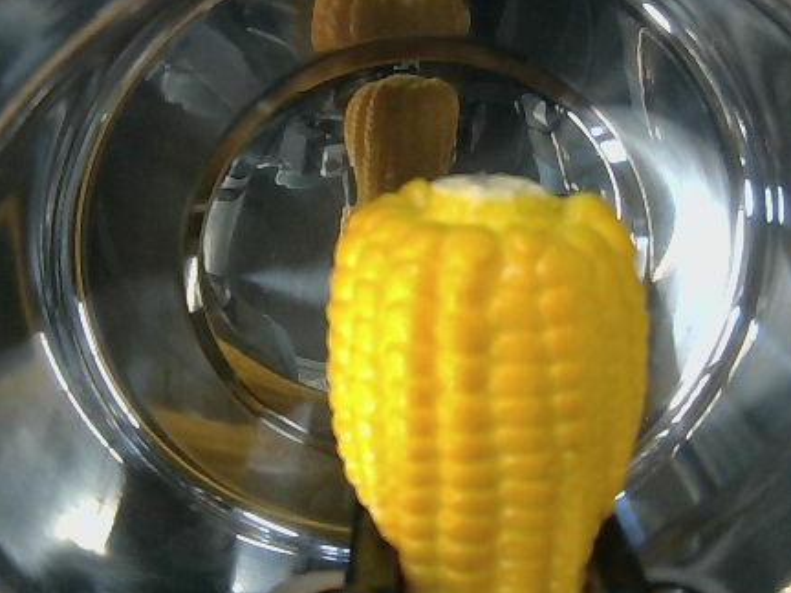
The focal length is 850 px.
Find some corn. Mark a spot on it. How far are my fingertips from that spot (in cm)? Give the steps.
Where the fingertips would meet: at (476, 534), depth ≈ 16.0 cm
Corn: at (489, 313), depth ≈ 12.2 cm
Ahead = object depth − fingertip depth = 12.2 − 16.0 = -3.8 cm
Right of the fingertips ≈ -0.1 cm
Down from the fingertips ≈ -4.6 cm
Straight-line distance = √(ahead² + right² + down²) = √((-3.8)² + (-0.1)² + (-4.6)²) = 6.0 cm
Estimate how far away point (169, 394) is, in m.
0.239
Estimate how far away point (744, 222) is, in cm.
23.4
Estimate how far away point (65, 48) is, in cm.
13.7
